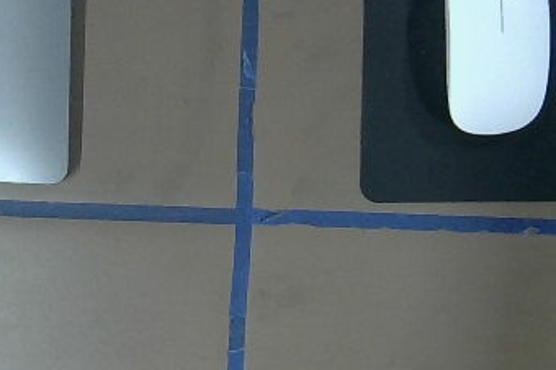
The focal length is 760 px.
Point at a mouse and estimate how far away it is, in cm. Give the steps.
Location: (499, 10)
Opposite edges: (447, 35), (550, 35)
Size in the image = 550 - 447 = 103 px
Real size ≈ 5.9 cm
Depth = focal length · real size / size in the image = 760 · 5.9 / 103 = 43.5 cm
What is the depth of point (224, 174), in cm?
46.1
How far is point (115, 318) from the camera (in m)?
0.471
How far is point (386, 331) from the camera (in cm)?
47.5
